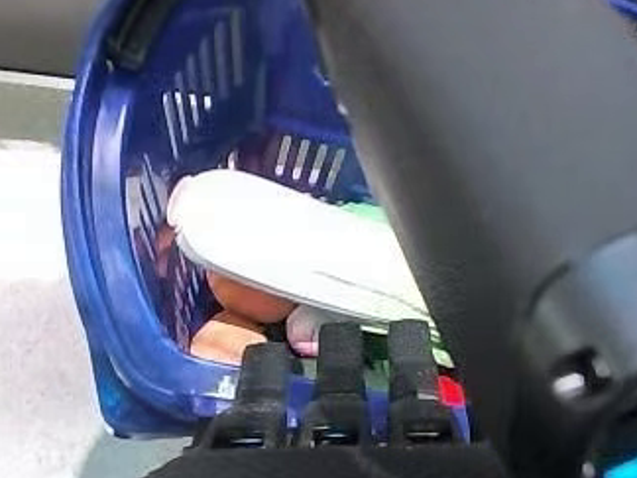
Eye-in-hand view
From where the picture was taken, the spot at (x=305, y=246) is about 363 millimeters away.
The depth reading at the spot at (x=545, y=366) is 54 millimeters.
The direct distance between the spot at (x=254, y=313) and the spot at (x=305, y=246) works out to 105 millimeters.
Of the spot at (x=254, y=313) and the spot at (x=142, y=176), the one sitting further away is the spot at (x=254, y=313).
